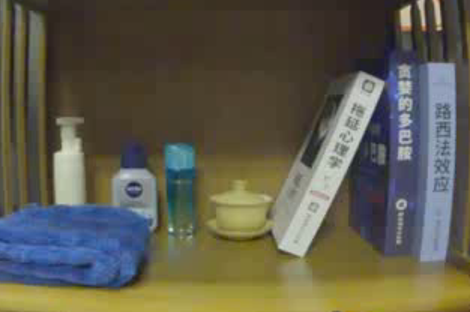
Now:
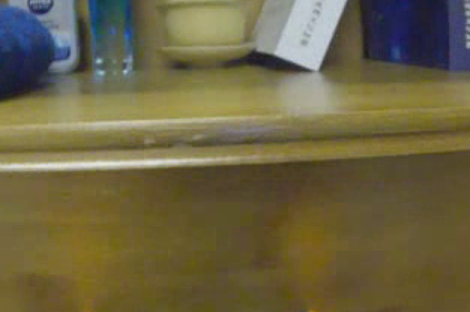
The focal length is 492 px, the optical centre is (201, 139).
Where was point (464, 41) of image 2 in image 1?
[395, 240]
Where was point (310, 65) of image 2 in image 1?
[300, 253]
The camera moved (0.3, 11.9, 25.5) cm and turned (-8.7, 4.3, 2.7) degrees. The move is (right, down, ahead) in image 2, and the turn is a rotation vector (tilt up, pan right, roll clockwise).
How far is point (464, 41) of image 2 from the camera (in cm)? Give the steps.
Match in image 1: (395, 240)
Lens distortion: too large to triangulate
Depth ≈ 30.5 cm
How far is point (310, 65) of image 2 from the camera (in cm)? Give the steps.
Match in image 1: (300, 253)
Lens distortion: too large to triangulate
Depth ≈ 31.9 cm
